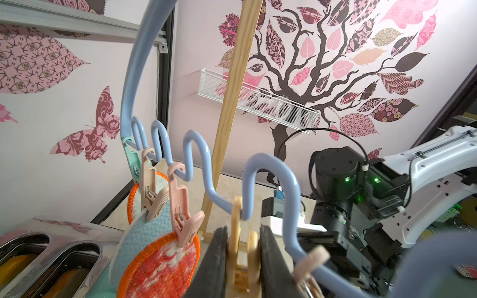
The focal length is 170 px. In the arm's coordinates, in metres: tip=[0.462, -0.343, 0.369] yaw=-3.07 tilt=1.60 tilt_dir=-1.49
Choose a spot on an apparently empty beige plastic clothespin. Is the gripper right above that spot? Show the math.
Apparently empty beige plastic clothespin: at (238, 219)
Where the gripper would land: (240, 236)
Error right in the picture ≈ -0.006 m
Error up in the picture ≈ -0.008 m, after correcting for the viewing angle (in raw pixels, the point is above the landing spot)
Picture right, in the arm's axes = (cos(yaw), sin(yaw)) = (cos(-3.07), sin(-3.07)) = (-0.997, -0.072)
Picture up, in the arm's axes = (-sin(yaw), cos(yaw)) = (0.072, -0.997)
Move = error right × picture right + error up × picture up = -0.006 × (-0.997, -0.072) + (-0.008) × (0.072, -0.997) = (0.005, 0.008) m
Goal = tip + move = (0.462, -0.343) + (0.005, 0.008) = (0.467, -0.335) m
Length of the move = √(0.005² + 0.008²) = 0.009 m
Lined up (within 0.02 m)? 0.009 < 0.02, so yes
